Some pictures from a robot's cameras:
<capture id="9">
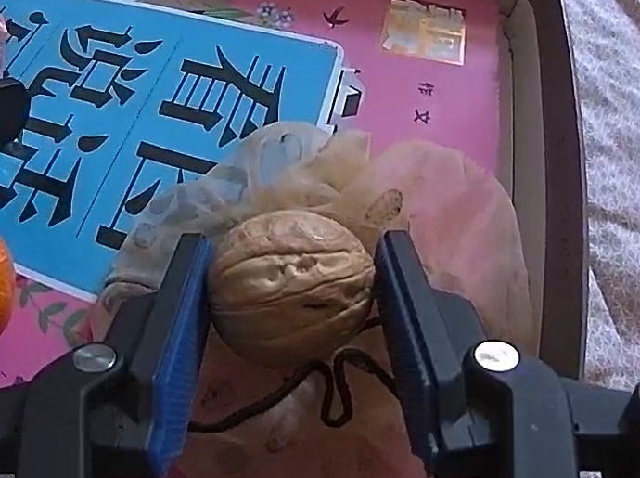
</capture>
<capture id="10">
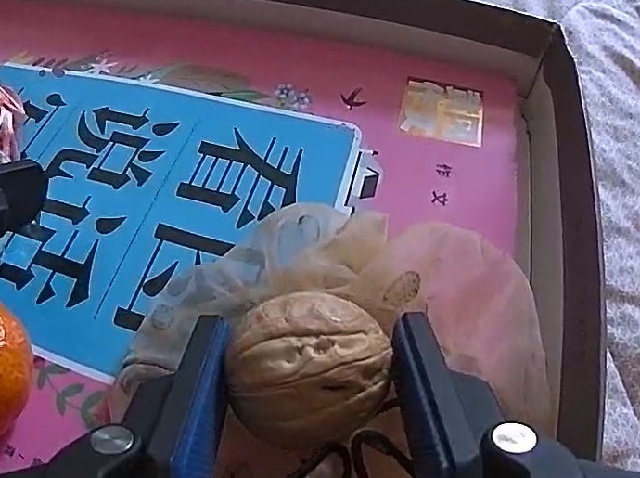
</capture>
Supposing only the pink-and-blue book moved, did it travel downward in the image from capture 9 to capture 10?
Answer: yes
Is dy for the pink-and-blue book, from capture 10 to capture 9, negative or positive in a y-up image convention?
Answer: positive
